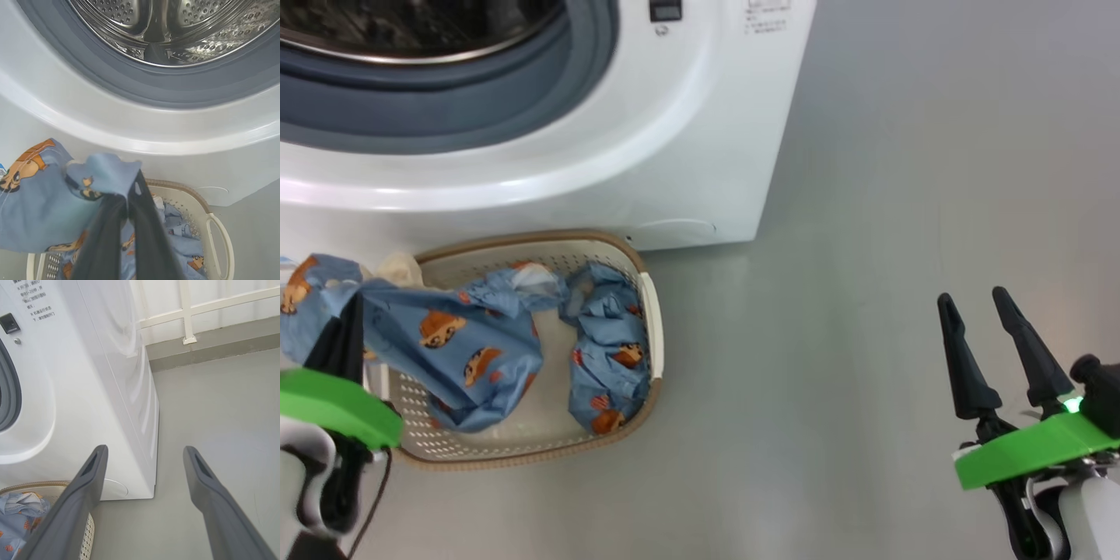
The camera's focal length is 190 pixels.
Is the camera closer to the surface at <158, 83> than to the surface at <163, 197>? Yes
What depth does the camera see the surface at <278, 249> at, in centimetres? Around 47.6 centimeters
how much farther is the surface at <200, 156> compared to the surface at <263, 104>
Report lengths in centimetres. Around 6.0 centimeters
